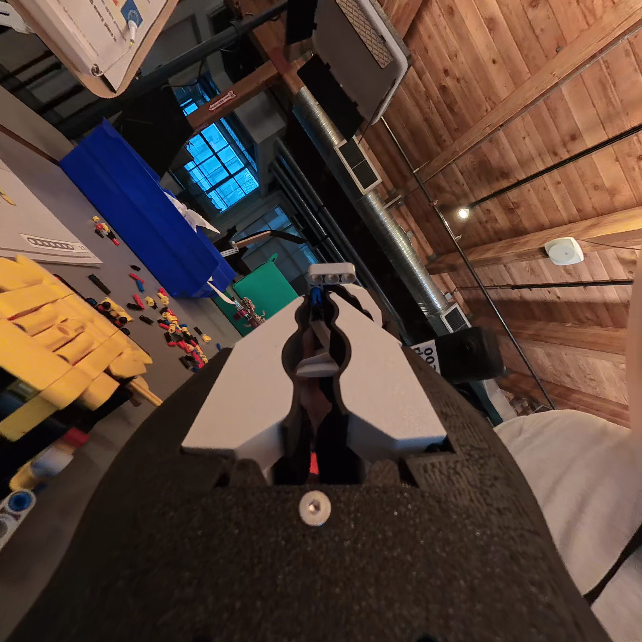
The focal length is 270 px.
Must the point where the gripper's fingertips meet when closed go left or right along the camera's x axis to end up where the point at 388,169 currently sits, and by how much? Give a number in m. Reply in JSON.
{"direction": "right", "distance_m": 1.037}

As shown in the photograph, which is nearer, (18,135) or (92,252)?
(92,252)

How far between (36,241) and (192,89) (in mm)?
6691

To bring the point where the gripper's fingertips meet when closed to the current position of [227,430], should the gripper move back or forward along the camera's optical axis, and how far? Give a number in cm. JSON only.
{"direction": "back", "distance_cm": 8.5}

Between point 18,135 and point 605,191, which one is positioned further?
point 605,191

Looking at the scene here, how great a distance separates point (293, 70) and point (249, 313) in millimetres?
4335

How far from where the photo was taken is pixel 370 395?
0.252ft

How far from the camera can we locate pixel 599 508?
23.4cm

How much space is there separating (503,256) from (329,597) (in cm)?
354.7

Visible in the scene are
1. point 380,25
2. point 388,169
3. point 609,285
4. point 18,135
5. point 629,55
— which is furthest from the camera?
point 388,169

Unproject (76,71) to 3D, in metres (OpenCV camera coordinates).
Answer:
(-0.282, -0.288, 0.310)

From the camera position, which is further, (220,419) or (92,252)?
(92,252)

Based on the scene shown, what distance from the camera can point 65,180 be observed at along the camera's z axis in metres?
0.40

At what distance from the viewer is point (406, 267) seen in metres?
3.91

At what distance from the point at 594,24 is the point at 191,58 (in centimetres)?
217.4

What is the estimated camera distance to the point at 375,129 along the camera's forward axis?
12.497 feet

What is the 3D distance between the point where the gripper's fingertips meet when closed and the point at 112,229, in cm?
45.9

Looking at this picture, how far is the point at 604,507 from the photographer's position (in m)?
0.23

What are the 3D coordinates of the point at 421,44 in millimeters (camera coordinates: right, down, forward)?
(969, -2665, 2598)

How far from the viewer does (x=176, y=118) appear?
127.0 centimetres

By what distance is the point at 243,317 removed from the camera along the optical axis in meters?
1.11

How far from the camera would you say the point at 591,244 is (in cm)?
215.8

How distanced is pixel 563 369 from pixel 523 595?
190.81 inches

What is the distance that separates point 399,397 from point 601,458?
1.096ft

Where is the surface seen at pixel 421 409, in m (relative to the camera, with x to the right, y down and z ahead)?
(0.027, 0.024, 0.073)

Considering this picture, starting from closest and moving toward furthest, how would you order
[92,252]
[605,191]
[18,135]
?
[92,252] → [18,135] → [605,191]

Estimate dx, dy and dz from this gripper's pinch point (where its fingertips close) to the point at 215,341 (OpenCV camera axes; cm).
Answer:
(-20.0, 5.4, 36.1)
